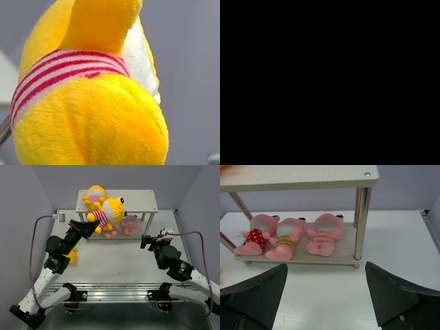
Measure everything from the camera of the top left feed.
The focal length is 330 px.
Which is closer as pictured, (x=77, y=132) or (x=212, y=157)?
(x=77, y=132)

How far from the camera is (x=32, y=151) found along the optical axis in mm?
98

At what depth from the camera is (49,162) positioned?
0.10 meters

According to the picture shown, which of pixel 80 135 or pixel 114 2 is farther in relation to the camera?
pixel 114 2

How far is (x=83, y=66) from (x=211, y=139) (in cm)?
73.3

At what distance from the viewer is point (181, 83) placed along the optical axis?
823 mm

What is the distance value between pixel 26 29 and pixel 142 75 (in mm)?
894

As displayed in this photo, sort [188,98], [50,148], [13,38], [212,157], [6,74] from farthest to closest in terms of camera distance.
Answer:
[13,38] → [188,98] → [6,74] → [212,157] → [50,148]

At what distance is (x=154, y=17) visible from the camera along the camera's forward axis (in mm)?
860

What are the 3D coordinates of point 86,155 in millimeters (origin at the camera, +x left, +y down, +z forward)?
(7, 22, 97)

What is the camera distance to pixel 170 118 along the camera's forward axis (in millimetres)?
823

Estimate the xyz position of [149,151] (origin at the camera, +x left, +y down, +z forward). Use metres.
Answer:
(-0.013, 0.022, 0.103)

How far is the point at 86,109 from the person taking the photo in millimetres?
100

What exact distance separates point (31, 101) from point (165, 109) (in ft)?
2.44

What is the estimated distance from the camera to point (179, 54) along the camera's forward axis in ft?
2.73

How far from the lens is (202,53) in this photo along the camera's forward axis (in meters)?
0.81

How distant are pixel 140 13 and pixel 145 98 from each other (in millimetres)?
787

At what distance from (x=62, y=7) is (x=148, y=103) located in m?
0.06

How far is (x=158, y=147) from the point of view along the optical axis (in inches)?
4.14

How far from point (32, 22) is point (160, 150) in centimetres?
92.5

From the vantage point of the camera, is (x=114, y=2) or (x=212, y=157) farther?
(x=212, y=157)

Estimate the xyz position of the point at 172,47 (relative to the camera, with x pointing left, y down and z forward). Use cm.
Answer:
(-15.4, -8.4, 83.8)

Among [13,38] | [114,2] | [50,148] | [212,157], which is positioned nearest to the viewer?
[50,148]
